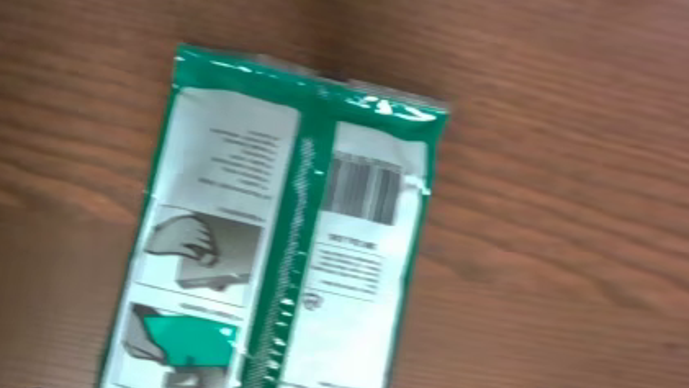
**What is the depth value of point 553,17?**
~31.7 centimeters

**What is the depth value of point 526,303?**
~29.1 centimeters

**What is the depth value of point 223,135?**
~25.3 centimeters

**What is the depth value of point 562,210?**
~30.2 centimeters

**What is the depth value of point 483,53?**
~30.5 centimeters

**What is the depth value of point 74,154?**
~25.3 centimeters

